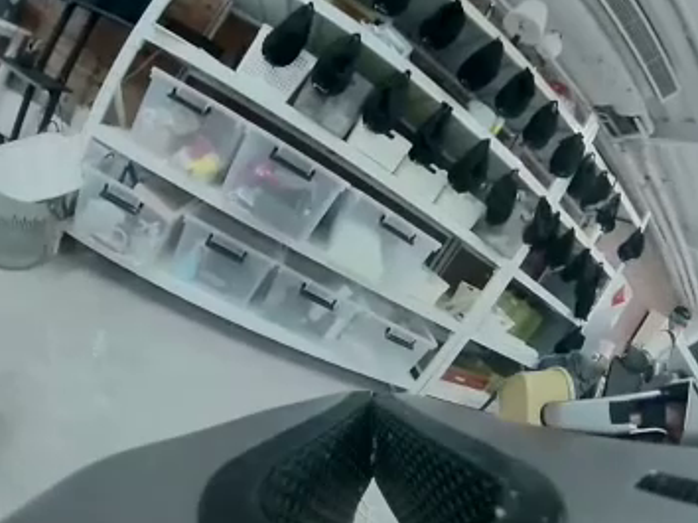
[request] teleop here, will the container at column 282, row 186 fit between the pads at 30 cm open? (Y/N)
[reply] N
